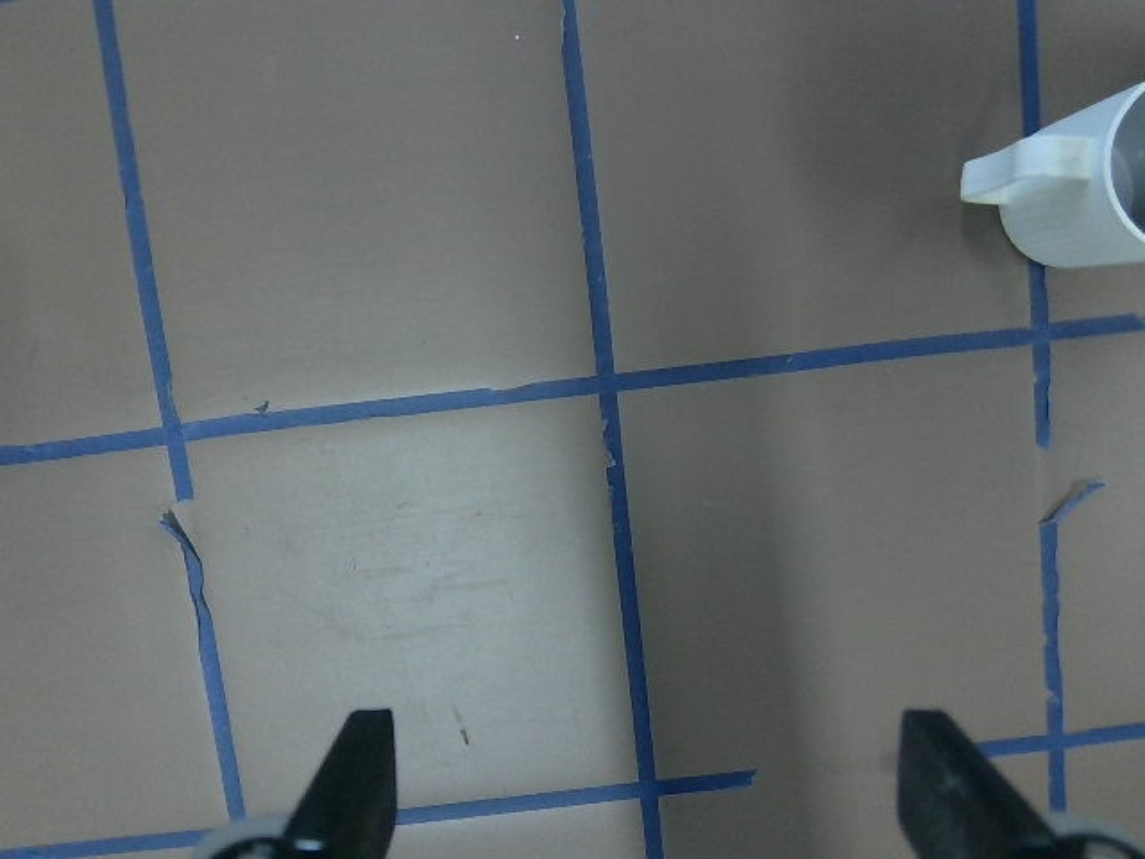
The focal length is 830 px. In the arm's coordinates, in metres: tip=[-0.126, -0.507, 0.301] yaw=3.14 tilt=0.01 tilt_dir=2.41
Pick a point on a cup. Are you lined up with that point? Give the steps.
Cup: pixel (1067, 187)
Where the gripper would land: (596, 475)
Offset right in the image: about 0.211 m
Offset up in the image: about 0.140 m
Image right, in the arm's axes = (cos(yaw), sin(yaw)) = (cos(3.14), sin(3.14)) = (-1.000, 0.002)
Image up, in the arm's axes = (-sin(yaw), cos(yaw)) = (-0.002, -1.000)
Move = offset right * image right + offset up * image up = 0.211 * (-1.000, 0.002) + 0.140 * (-0.002, -1.000) = (-0.211, -0.140) m
Target = tip + move = (-0.126, -0.507) + (-0.211, -0.140) = (-0.337, -0.647) m
Length of the move = sqrt((-0.211)^2 + (-0.140)^2) = 0.253 m
Lined up (within 0.02 m)? 0.253 >= 0.02, so no
